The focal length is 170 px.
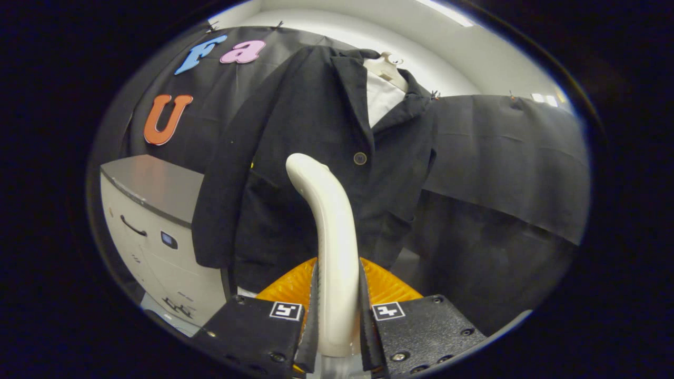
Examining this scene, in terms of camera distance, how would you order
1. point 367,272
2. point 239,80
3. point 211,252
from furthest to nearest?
1. point 239,80
2. point 211,252
3. point 367,272

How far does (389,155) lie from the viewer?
0.299 metres

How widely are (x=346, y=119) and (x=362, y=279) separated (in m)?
0.257

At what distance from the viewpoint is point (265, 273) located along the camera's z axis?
21.7 cm

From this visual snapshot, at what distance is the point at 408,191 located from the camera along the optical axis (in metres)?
0.340

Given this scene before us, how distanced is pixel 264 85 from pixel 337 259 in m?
0.326

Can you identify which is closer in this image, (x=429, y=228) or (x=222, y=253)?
(x=222, y=253)

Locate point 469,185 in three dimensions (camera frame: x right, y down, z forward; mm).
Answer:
(567, -30, 592)

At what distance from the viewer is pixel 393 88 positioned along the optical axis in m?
0.277

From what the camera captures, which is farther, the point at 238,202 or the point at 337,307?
the point at 238,202

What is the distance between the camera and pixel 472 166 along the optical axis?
0.592m

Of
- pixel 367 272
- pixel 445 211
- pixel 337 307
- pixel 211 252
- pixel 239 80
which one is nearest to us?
pixel 337 307

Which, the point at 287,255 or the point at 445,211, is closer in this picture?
the point at 287,255

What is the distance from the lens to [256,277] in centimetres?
21.1

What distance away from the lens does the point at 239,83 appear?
48.4 cm

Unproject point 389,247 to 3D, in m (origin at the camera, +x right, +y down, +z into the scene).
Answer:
(0.103, 0.140, 0.335)

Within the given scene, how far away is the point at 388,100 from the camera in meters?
0.279

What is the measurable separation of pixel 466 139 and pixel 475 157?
12.9cm

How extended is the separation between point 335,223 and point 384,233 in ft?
0.743

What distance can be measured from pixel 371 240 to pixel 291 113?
0.288 metres

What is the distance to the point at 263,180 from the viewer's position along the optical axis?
221 millimetres

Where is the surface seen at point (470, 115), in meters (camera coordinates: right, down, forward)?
(0.683, -0.462, 0.606)

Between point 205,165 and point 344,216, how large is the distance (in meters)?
0.730
